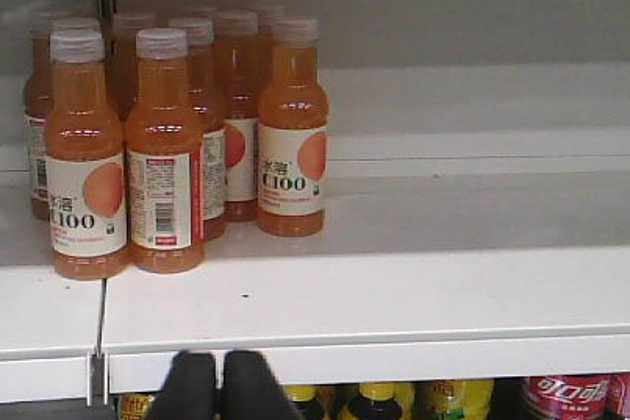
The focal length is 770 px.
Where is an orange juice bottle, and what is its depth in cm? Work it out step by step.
Position in the image: (163, 122)
Endpoints: (162, 28), (166, 272)
Apparent size = √((166 − 162)² + (272 − 28)²) = 244 px
Physical size ≈ 19.9 cm
Depth = focal length × physical size / apparent size = 770 × 19.9 / 244 = 62.8 cm
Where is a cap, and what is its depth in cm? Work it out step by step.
Position in the image: (155, 42)
Endpoints: (136, 43), (186, 43)
Apparent size = 186 − 136 = 50 px
Physical size ≈ 3.8 cm
Depth = focal length × physical size / apparent size = 770 × 3.8 / 50 = 58.5 cm
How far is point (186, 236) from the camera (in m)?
0.646
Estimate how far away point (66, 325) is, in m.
0.575
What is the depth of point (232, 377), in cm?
10.6
